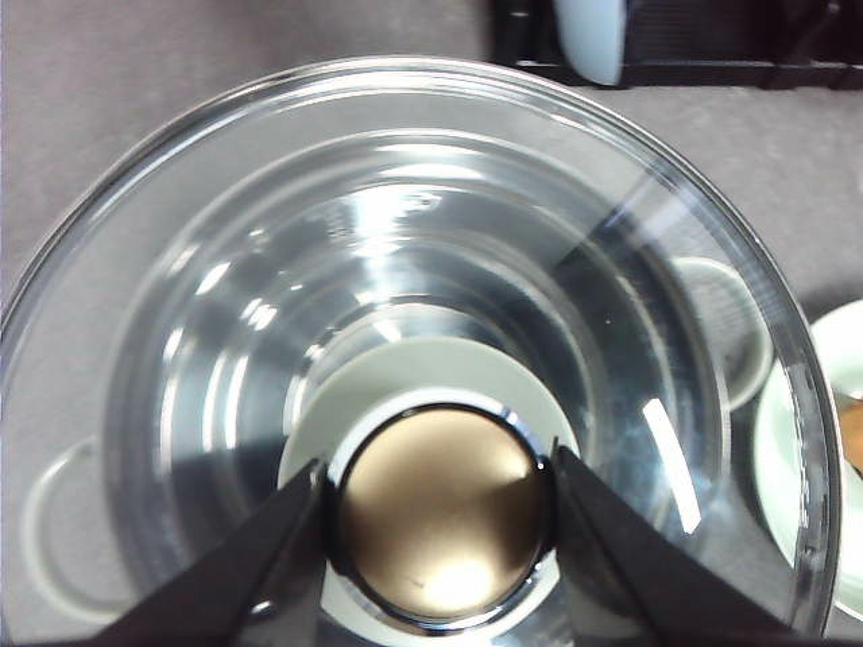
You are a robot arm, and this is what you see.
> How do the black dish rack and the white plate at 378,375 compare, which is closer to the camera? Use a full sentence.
Between the black dish rack and the white plate at 378,375, the one that comes first in depth is the white plate.
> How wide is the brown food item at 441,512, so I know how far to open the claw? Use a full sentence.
The span of the brown food item at 441,512 from edge to edge is 1.5 in.
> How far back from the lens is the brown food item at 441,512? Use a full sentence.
In this image, the depth of the brown food item at 441,512 is roughly 4.5 in.
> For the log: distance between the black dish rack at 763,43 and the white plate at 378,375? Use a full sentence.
The distance of the black dish rack at 763,43 from the white plate at 378,375 is about 16.0 in.
